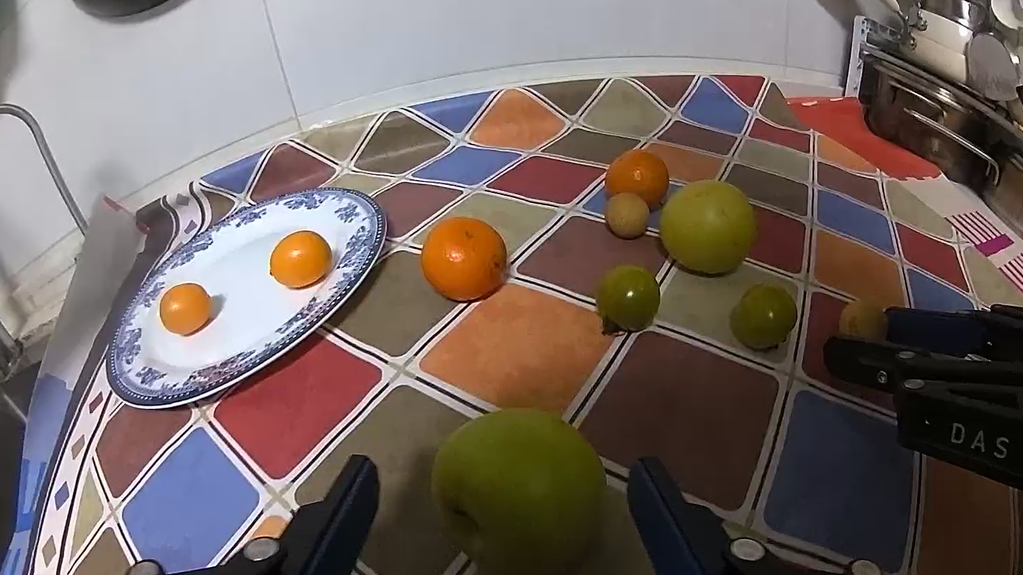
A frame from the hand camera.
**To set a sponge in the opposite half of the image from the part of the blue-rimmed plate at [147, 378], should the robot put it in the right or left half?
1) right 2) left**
1

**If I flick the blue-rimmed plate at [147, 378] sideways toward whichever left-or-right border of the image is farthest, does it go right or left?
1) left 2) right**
2

